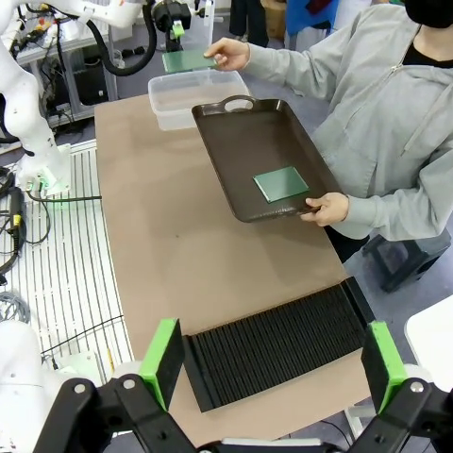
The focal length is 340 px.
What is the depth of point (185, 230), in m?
0.900
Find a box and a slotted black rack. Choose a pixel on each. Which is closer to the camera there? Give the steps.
Box: pixel (175, 93), depth ≈ 113.8 cm
Slotted black rack: pixel (237, 359), depth ≈ 73.9 cm
Compare the depths: 73.9 < 113.8
Answer: slotted black rack
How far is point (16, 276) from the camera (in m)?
0.868
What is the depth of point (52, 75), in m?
1.897
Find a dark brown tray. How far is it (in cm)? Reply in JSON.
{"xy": [259, 139], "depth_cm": 86.0}
